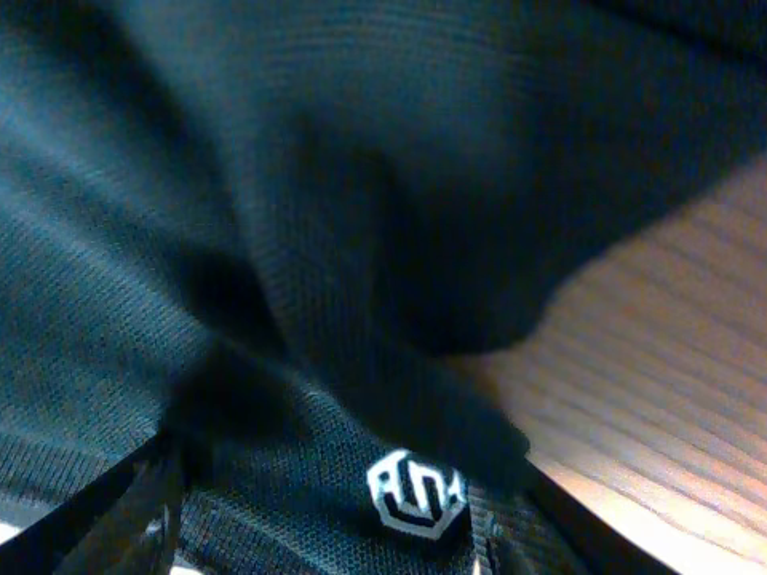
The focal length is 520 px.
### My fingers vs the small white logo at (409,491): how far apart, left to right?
right: 1.5 cm

